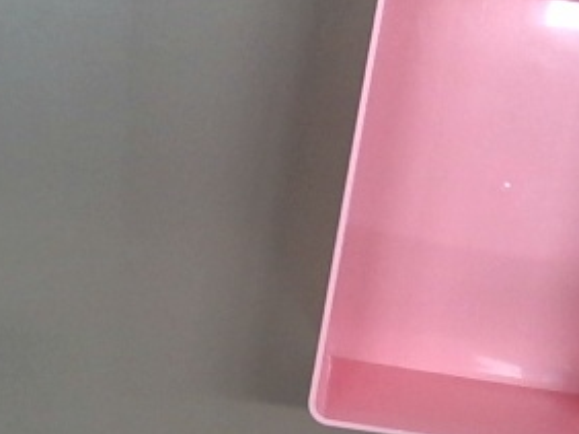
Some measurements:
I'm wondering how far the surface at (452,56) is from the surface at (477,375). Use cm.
I'd say 24.3 cm.

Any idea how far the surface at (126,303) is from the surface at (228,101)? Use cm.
Around 17.3 cm.

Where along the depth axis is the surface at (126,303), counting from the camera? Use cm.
About 61.1 cm from the camera.

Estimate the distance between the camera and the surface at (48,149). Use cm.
Looks like 59.1 cm.

